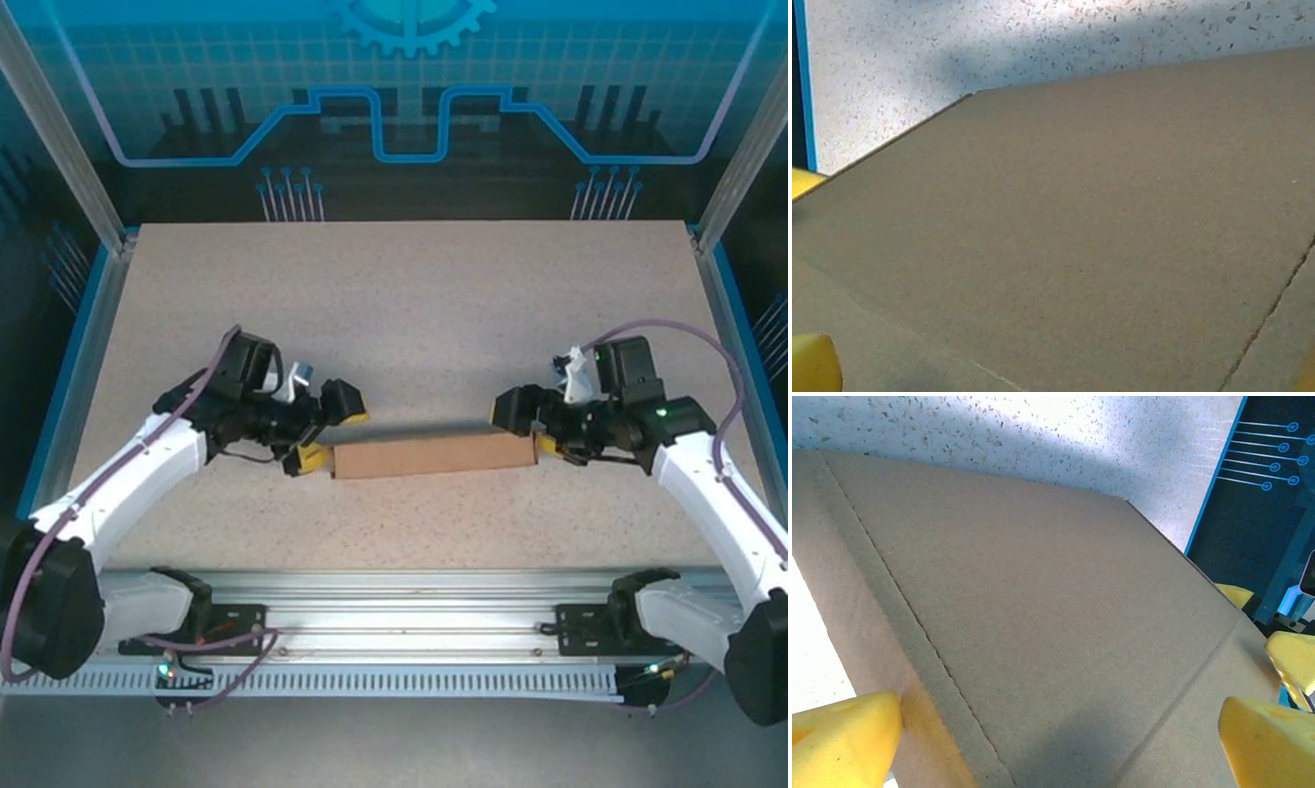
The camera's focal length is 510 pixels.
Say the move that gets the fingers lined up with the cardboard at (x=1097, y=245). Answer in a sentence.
Aligning the claw with the cardboard at (x=1097, y=245) in the gripper frame takes 0.1 inches right and 0.1 inches up.
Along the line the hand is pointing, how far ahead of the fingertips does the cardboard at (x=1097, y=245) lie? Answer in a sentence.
For the fingertips to be even with the cardboard at (x=1097, y=245), the arm must advance 1.3 inches.
